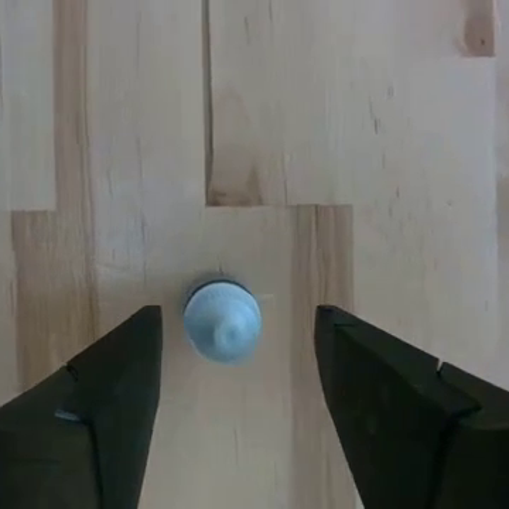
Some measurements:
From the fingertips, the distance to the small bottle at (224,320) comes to 18 mm.
